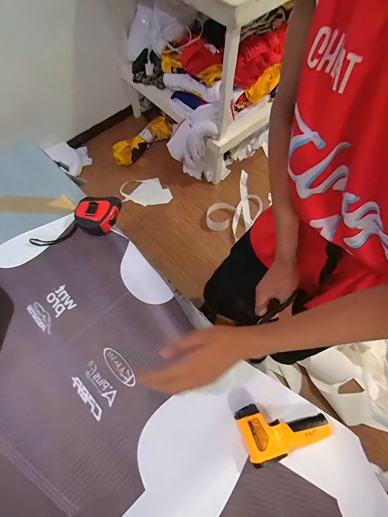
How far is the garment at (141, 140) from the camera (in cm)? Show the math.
Edges: (114, 159), (172, 122)
Real size ≈ 40.5 cm
Size in the image = √((172 - 114)² + (159 - 122)²) = 69 px
Focal length ≈ 280 px
Distance from the camera = focal length × real size / size in the image = 280 × 40.5 / 69 = 164.3 cm
